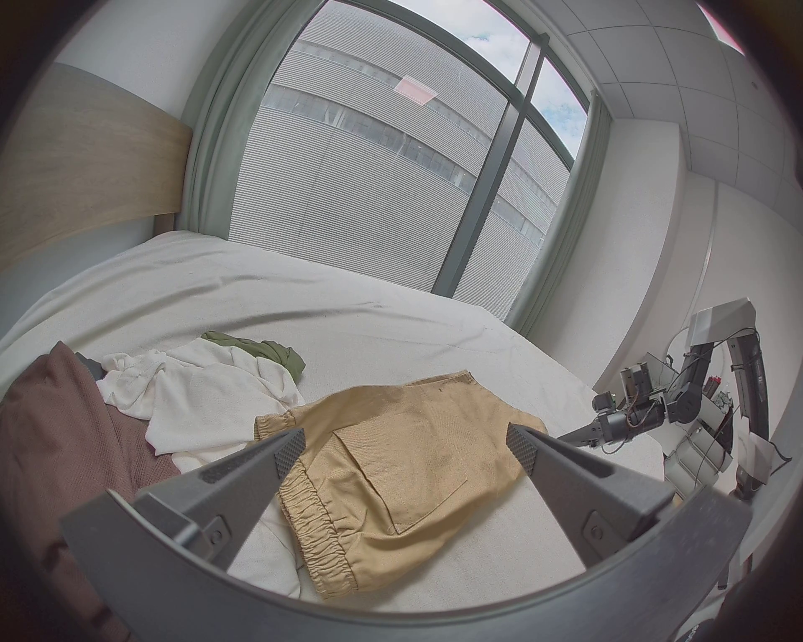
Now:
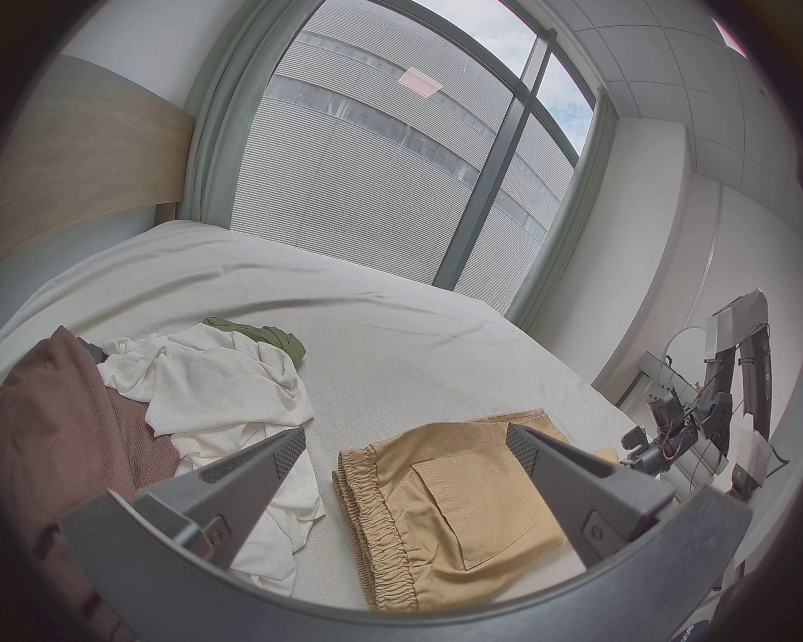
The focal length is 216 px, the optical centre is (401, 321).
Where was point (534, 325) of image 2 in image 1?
[534, 329]
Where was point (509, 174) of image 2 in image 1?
[506, 180]
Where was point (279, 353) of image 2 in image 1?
[278, 369]
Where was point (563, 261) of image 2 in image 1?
[561, 264]
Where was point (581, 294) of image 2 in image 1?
[580, 297]
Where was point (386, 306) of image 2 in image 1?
[385, 315]
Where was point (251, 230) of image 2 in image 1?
[249, 240]
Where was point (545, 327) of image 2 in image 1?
[544, 330]
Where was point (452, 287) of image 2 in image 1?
[451, 294]
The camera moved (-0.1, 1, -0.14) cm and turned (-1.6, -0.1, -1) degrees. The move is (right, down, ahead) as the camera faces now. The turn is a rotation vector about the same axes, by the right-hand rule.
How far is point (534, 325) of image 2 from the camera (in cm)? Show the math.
Match in image 1: (534, 329)
Lens distortion: too large to triangulate
Depth: about 184.7 cm
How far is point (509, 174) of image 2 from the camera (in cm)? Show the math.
Match in image 1: (506, 180)
Lens distortion: too large to triangulate
Depth: about 120.2 cm
